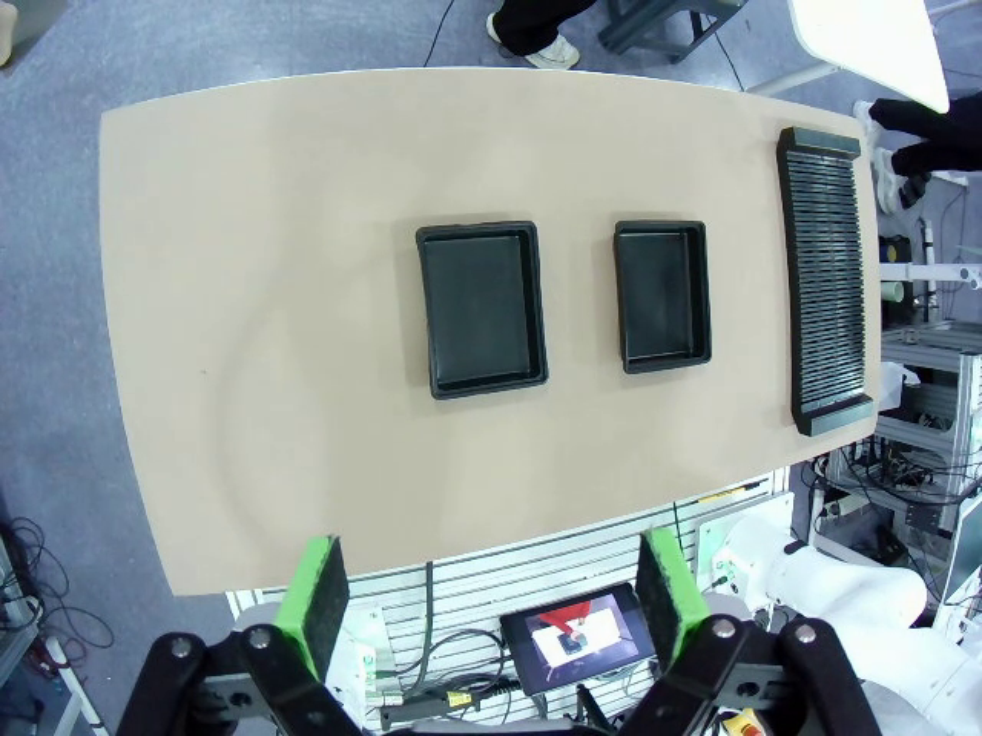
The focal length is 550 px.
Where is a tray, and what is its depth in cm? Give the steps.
Pixel: (479, 267)
Edges: (475, 225), (491, 392)
Span in the image = √((491 - 475)² + (392 - 225)²) = 168 px
True span ≈ 18.9 cm
Depth = focal length · true span / span in the image = 550 · 18.9 / 168 = 61.9 cm
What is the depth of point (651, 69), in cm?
159.8
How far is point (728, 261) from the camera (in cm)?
72.7
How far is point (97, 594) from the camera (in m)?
1.334
